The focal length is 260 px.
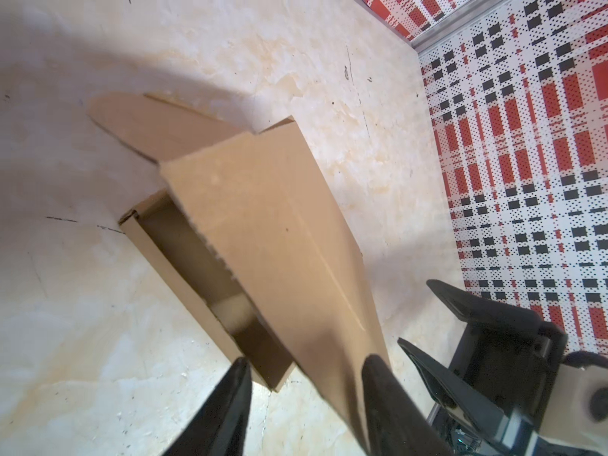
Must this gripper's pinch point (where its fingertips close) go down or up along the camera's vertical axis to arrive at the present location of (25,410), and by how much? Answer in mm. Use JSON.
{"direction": "down", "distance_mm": 40}

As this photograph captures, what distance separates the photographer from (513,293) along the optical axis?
2.181 feet

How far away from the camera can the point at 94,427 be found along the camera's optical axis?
0.16 m

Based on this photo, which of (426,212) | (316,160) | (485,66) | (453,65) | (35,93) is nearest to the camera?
(35,93)

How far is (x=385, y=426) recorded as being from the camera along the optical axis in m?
0.07

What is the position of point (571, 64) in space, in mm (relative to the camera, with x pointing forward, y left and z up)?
(531, -568, 325)

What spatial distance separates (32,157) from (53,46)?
72 mm

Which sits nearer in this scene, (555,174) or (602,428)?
(602,428)

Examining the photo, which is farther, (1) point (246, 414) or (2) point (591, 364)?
(2) point (591, 364)

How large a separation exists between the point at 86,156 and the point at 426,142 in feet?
2.13

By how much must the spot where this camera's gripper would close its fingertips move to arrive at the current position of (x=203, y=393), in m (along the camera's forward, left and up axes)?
(0.106, 0.078, -0.070)

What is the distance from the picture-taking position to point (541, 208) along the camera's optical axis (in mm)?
601

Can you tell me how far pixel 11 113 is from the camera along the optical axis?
0.491 feet

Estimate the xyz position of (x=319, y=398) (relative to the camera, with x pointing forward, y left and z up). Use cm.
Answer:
(27.9, -1.7, -17.2)

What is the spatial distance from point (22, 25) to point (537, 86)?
836 mm

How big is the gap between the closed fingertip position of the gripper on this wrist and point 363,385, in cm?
2.3

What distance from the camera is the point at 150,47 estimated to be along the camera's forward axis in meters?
0.21

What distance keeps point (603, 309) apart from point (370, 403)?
0.80m

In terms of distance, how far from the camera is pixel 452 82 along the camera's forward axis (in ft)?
2.23

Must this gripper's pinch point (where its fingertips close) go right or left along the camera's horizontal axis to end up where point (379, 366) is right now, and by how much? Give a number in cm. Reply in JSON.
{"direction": "right", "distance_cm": 2.5}

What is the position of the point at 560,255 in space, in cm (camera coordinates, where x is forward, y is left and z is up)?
(59.1, -60.0, -6.0)

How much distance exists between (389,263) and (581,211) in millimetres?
499

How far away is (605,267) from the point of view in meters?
0.55

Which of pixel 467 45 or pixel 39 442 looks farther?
pixel 467 45

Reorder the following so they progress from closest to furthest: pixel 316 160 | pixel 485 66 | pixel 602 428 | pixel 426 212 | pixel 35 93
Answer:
pixel 602 428 → pixel 35 93 → pixel 316 160 → pixel 426 212 → pixel 485 66

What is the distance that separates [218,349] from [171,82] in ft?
0.69

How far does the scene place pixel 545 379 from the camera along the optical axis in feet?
0.62
